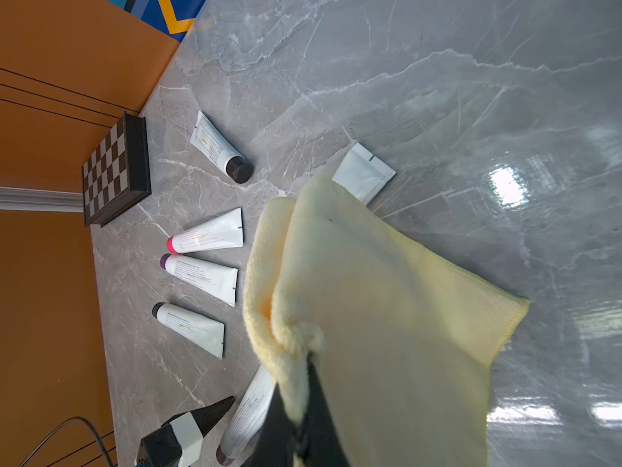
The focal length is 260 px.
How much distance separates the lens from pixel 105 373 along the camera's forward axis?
697mm

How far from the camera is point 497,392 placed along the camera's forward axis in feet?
0.650

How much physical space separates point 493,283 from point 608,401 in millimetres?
81

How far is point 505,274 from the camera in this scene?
0.637 ft

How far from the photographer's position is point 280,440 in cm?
6.3

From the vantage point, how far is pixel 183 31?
18.64 inches

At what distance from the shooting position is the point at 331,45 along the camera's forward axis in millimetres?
273

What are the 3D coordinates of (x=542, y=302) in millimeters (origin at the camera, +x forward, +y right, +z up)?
(183, 154, -42)

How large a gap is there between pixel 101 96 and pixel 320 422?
717 millimetres

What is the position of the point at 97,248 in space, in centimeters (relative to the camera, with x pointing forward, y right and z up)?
(72.7, -61.9, -3.9)

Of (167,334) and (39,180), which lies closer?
(167,334)

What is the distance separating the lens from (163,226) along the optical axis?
49.0 centimetres

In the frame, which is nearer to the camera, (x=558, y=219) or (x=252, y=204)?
(x=558, y=219)

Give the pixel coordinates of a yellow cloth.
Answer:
(377, 303)

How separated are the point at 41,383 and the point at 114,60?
0.720m

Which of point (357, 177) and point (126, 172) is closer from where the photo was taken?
point (357, 177)

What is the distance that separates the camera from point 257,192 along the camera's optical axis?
0.340m

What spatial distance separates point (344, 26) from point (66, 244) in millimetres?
905
